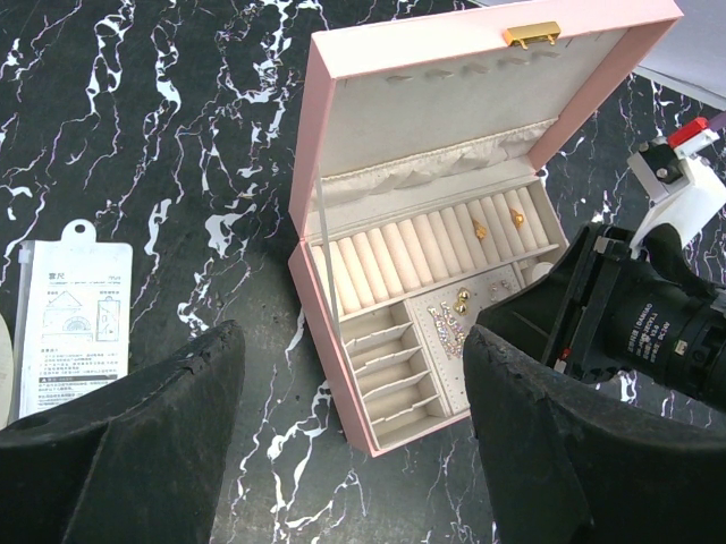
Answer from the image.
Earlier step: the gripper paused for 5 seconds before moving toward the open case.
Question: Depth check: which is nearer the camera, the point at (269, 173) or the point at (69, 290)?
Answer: The point at (69, 290).

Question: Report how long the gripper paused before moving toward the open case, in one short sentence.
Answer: The gripper paused for 5 seconds.

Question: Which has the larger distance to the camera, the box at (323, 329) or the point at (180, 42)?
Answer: The point at (180, 42).

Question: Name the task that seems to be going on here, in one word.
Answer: Organizing

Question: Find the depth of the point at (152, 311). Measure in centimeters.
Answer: 40.9 centimetres.

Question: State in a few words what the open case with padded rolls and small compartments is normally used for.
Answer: Storing jewelry

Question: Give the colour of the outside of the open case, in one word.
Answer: Pink

